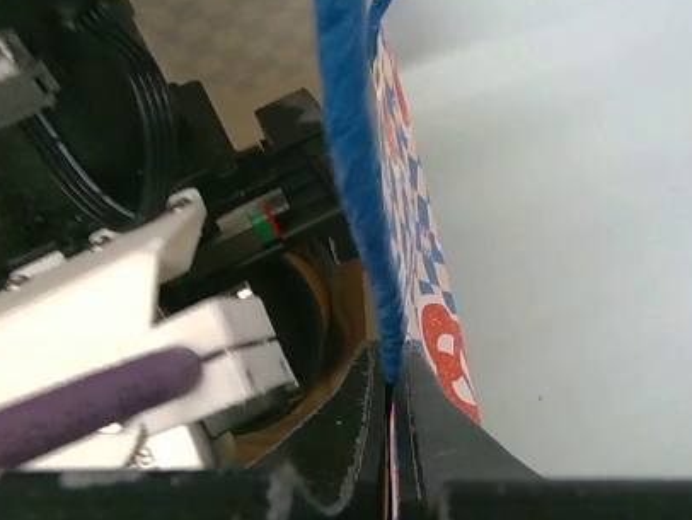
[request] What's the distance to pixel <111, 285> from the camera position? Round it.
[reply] 12 cm
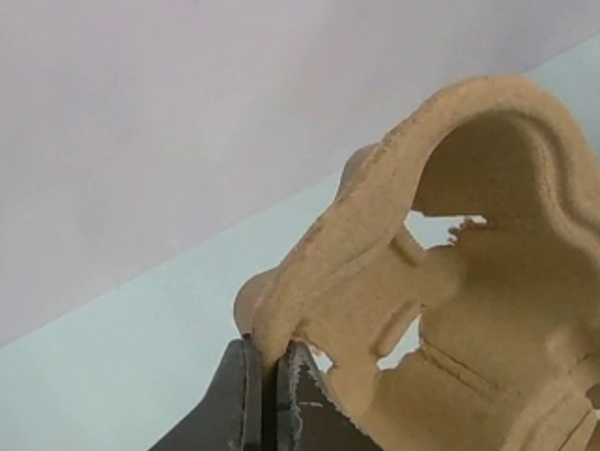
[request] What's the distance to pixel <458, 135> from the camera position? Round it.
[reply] 17 cm
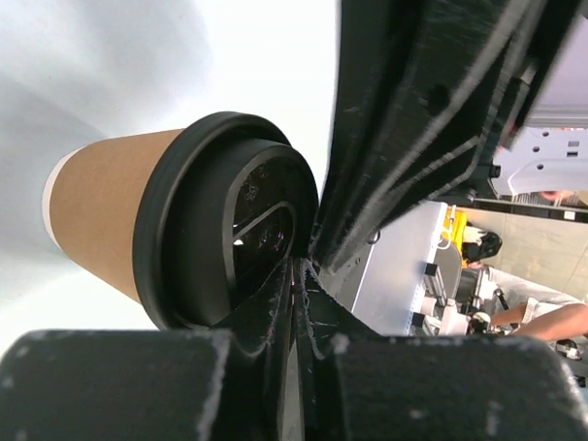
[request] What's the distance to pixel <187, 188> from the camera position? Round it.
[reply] 12 cm
